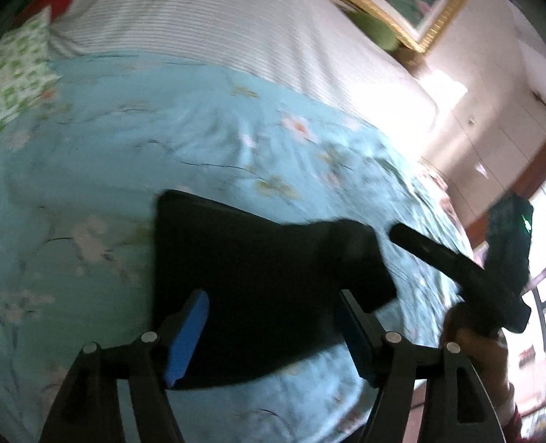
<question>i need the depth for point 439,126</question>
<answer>110.1 cm</answer>
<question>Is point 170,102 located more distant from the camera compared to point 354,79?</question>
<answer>No</answer>
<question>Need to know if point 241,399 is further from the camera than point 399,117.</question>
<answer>No</answer>
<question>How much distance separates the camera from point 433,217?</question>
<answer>59.5 cm</answer>
